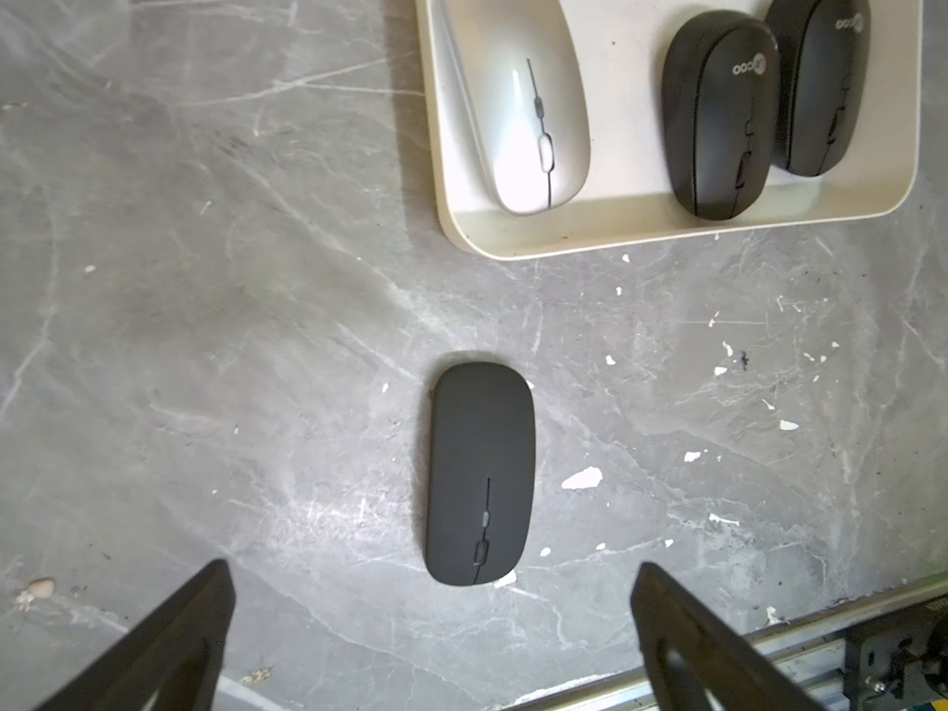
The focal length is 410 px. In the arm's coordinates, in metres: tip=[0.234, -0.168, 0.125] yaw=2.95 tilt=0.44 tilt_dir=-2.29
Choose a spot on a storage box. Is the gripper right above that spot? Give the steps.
Storage box: at (660, 230)
Where the gripper would land: (370, 439)
Gap right in the image ≈ 0.166 m
Gap up in the image ≈ 0.105 m
Image right, in the arm's axes = (cos(yaw), sin(yaw)) = (cos(2.95), sin(2.95)) = (-0.982, 0.190)
Image up, in the arm's axes = (-sin(yaw), cos(yaw)) = (-0.190, -0.982)
Move = gap right × image right + gap up × image up = 0.166 × (-0.982, 0.190) + 0.105 × (-0.190, -0.982) = (-0.183, -0.072) m
Target = tip + move = (0.234, -0.168) + (-0.183, -0.072) = (0.051, -0.240) m
Distance to move = √((-0.183)² + (-0.072)²) = 0.197 m
Lined up (within 0.02 m)? 0.197 ≥ 0.02, so no
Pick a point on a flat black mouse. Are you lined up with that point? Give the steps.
Flat black mouse: at (480, 474)
Where the gripper would land: (370, 439)
Gap right in the image ≈ 0.050 m
Gap up in the image ≈ -0.013 m
Image right, in the arm's axes = (cos(yaw), sin(yaw)) = (cos(2.95), sin(2.95)) = (-0.982, 0.190)
Image up, in the arm's axes = (-sin(yaw), cos(yaw)) = (-0.190, -0.982)
Move = gap right × image right + gap up × image up = 0.050 × (-0.982, 0.190) + (-0.013) × (-0.190, -0.982) = (-0.047, 0.022) m
Target = tip + move = (0.234, -0.168) + (-0.047, 0.022) = (0.187, -0.146) m
Distance to move = √((-0.047)² + 0.022²) = 0.052 m
Lined up (within 0.02 m)? 0.052 ≥ 0.02, so no
